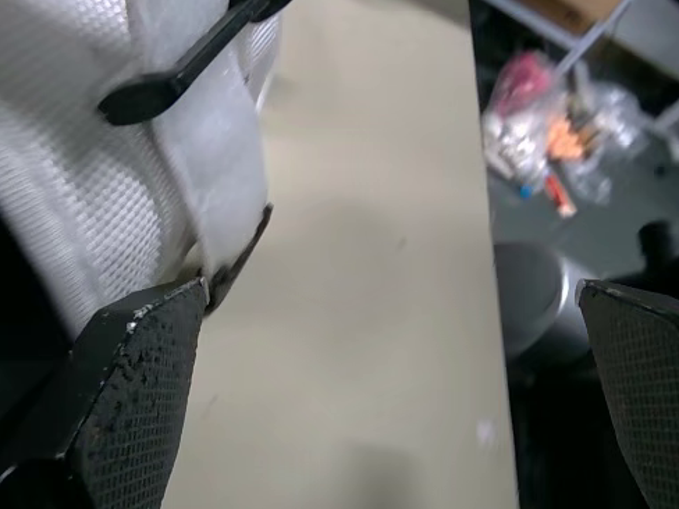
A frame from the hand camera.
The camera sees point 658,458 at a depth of 0.07 m.
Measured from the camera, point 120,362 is 0.07 m away.
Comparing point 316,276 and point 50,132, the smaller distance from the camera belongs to point 50,132.
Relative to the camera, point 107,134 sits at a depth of 0.08 m.
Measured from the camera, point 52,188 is 0.07 m away.
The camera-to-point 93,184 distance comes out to 0.08 m.
